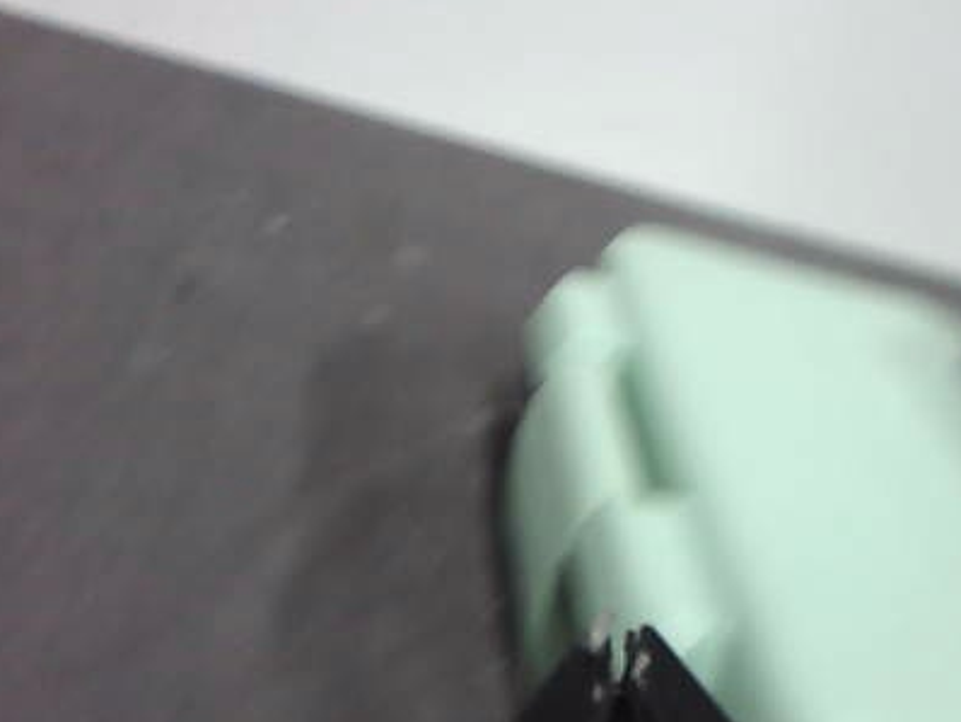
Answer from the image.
How far should the hand move laterally to line up with the griddle cover at pixel <889, 544>? Measure in meters. A rough figure will do.
=> The side-to-side move that centers the gripper on the griddle cover at pixel <889, 544> is 0.07 m to the right.
How far to go forward till I'm level with the griddle cover at pixel <889, 544>? Measure in meters. A rough figure will do.
=> Along the gripper's pointing direction, the griddle cover at pixel <889, 544> lies ahead of the fingertips by 0.15 m.
